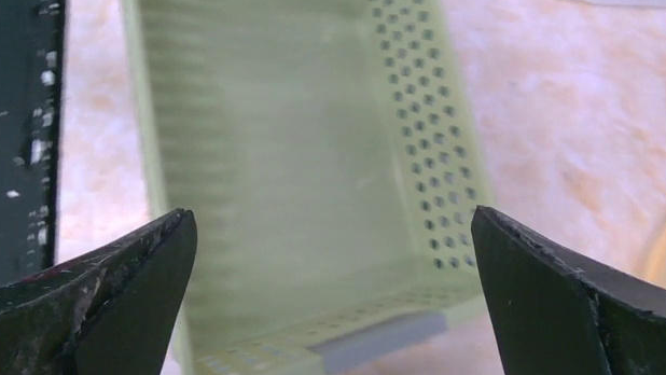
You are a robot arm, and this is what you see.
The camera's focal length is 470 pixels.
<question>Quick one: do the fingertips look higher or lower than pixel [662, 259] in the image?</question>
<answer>The fingertips are higher in the image.</answer>
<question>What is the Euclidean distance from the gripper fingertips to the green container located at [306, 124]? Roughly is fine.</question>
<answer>The green container is 25 cm away.</answer>
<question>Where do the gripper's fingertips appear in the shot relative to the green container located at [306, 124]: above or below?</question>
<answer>In the shot, the gripper's fingertips are below the green container located at [306, 124].</answer>
